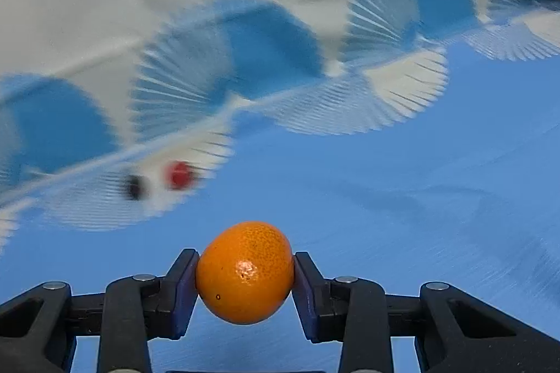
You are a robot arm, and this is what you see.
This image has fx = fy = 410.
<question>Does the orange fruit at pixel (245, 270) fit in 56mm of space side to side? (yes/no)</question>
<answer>Yes</answer>
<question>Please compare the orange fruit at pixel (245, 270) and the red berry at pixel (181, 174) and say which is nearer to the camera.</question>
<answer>orange fruit</answer>
